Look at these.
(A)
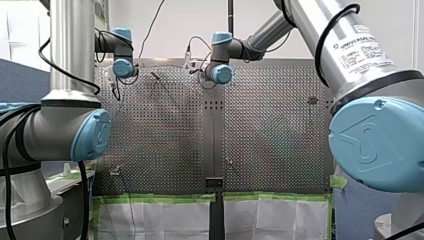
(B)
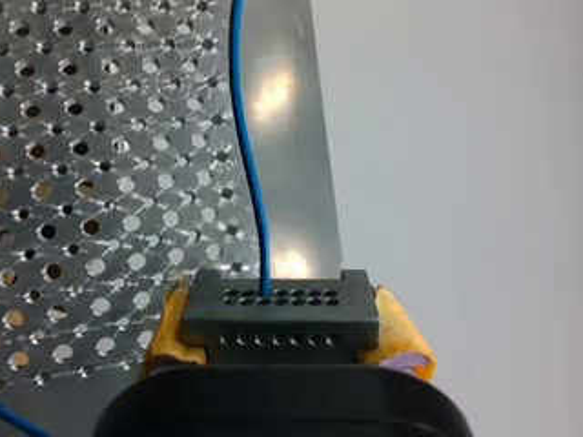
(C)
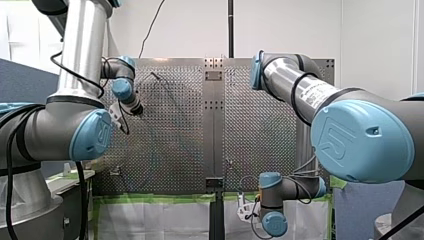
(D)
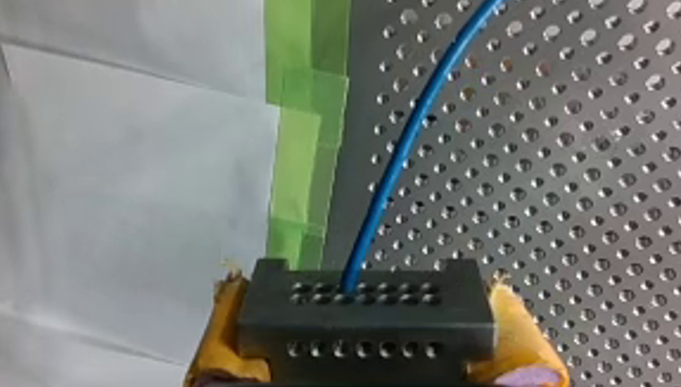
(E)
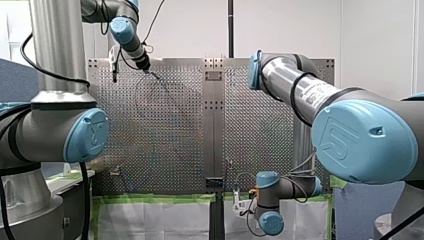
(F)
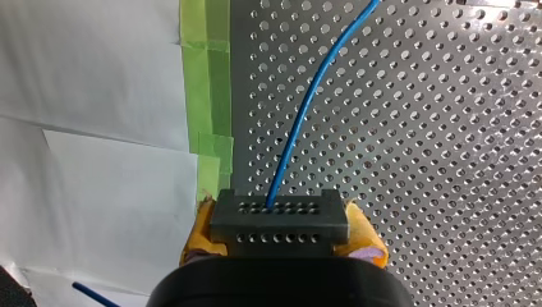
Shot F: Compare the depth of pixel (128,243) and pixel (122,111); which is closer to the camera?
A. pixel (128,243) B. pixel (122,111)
B
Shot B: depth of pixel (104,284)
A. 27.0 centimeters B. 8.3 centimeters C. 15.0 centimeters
A
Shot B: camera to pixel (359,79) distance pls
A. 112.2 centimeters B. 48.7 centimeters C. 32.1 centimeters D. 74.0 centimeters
C
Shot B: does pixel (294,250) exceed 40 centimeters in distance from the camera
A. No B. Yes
A
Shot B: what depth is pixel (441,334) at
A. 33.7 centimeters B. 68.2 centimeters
A
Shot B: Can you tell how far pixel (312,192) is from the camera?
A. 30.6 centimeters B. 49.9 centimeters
A
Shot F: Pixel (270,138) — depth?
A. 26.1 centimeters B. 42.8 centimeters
B
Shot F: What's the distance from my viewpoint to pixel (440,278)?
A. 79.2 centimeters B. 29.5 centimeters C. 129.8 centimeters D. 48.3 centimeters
D
